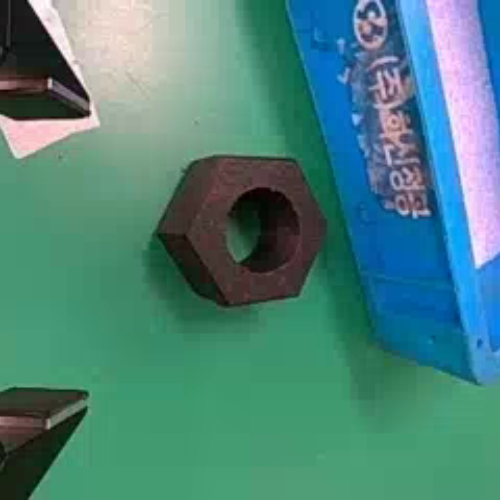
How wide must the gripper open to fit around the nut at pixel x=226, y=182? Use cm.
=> I'd estimate 10.1 cm.
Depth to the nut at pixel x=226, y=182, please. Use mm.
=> The depth is 250 mm.
